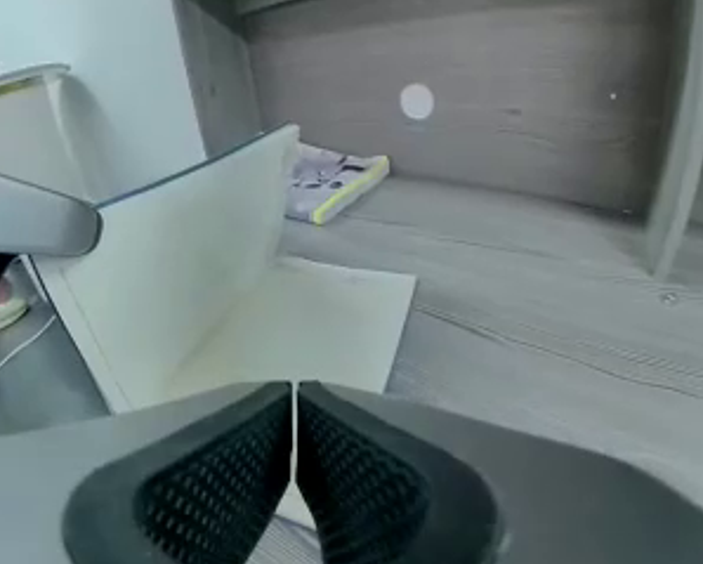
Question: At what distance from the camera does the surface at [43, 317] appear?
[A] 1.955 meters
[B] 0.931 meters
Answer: [B]

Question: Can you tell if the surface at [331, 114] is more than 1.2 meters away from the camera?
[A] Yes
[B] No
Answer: [B]

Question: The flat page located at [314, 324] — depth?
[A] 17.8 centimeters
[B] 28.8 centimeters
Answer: [B]

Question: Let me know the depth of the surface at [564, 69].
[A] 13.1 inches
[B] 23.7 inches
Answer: [A]

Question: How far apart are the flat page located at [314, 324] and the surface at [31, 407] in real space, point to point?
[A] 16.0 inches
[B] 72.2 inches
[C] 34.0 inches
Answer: [C]

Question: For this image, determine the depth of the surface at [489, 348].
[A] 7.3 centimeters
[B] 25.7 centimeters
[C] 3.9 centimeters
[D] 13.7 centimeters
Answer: [B]

